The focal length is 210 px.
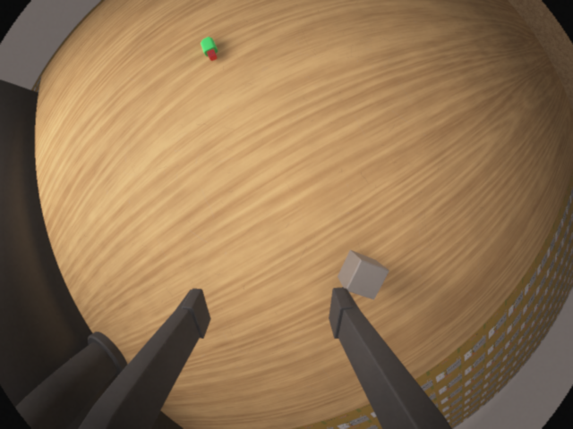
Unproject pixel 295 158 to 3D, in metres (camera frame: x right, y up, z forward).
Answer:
(0.008, 0.050, 0.179)

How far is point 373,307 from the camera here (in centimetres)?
18.6

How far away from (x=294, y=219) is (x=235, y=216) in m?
0.053

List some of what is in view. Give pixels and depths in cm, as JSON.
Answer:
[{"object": "block", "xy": [362, 274], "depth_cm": 15.0}, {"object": "plug", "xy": [209, 47], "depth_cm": 16.1}]

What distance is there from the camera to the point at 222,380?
0.201 meters

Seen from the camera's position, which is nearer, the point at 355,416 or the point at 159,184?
the point at 159,184

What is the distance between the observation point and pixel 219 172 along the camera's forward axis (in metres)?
0.182

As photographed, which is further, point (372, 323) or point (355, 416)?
point (355, 416)

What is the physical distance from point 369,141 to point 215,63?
18.3 cm

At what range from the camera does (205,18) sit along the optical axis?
0.554 ft

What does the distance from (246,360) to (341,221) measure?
19.1 cm

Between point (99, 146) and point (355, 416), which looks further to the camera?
point (355, 416)

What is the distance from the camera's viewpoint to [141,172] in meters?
0.186

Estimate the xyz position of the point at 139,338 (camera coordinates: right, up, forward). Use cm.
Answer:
(-20.7, -17.5, 20.3)

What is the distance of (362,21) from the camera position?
0.534 feet

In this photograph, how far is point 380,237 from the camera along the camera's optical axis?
0.594 feet

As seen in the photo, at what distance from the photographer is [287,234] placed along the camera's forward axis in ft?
0.604

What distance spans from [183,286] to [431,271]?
0.882ft
